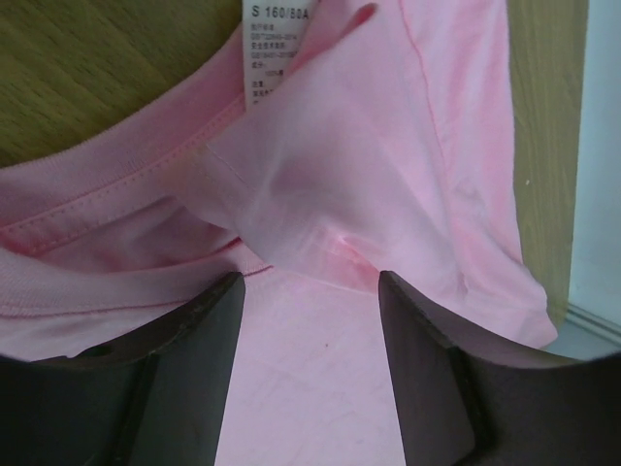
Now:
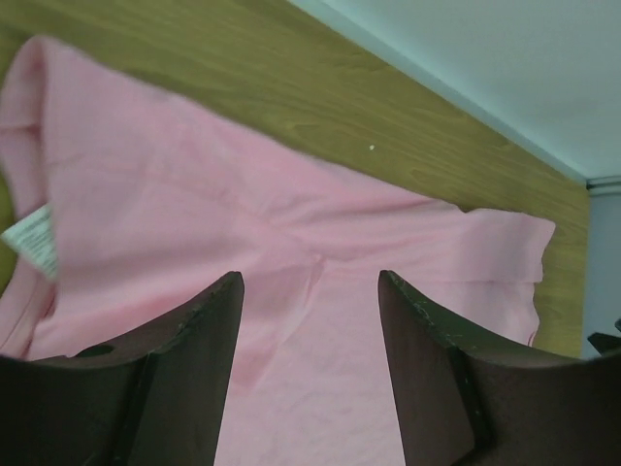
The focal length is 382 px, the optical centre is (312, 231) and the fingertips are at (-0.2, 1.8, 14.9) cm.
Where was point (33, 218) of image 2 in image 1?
[285, 3]
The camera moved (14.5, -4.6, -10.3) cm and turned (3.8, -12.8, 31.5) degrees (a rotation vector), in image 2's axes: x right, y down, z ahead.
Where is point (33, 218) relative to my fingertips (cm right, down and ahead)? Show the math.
Same point in image 1: (285, 3)
Lens distortion: small
With the camera's turn undone = (285, 3) rotated by (-3.8, 12.8, -31.5) degrees = (263, 62)
Disparity in x = 263 − 33 = 230 px
Pixels from centre = 263 − 312 = -49 px
Depth = (focal length × move right − pixels from centre × move ahead) / disparity = (382 × 14.5 − (-49) × (-10.3)) / 230 = (5539 − 504.7) / 230 = 5034.3 / 230 = 21.9 cm
Right of the camera ≈ -16.2 cm
Down from the camera ≈ -0.7 cm
Offset = (right, down, depth) − fingertips = (-16.2, -0.7, 21.9) − (-0.2, 1.8, 14.9) = (-16.0, -2.5, 7.0) cm
Between the fingers? no
